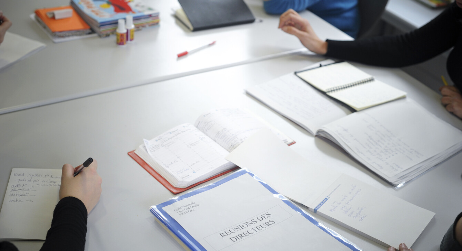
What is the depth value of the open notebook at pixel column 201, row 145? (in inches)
about 34.7 inches
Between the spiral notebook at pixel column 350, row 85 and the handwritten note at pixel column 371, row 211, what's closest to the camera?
the handwritten note
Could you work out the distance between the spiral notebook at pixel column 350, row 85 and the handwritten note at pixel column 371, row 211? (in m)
about 0.359 metres
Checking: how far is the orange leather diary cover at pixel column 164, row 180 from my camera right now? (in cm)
about 82.2 centimetres
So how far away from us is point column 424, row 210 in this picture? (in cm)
about 82.1 centimetres
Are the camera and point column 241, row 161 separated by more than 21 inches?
yes
